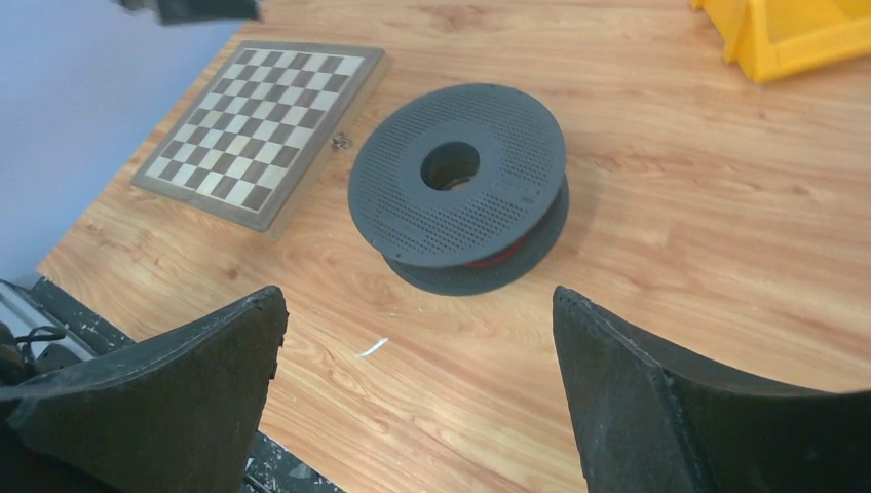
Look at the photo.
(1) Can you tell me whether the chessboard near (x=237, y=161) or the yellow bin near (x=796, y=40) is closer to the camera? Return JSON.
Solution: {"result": "yellow bin"}
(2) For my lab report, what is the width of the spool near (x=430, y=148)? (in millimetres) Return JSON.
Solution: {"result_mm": 193}
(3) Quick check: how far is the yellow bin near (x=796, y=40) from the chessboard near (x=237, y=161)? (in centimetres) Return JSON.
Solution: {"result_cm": 58.9}
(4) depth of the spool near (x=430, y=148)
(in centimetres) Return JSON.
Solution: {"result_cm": 40.8}
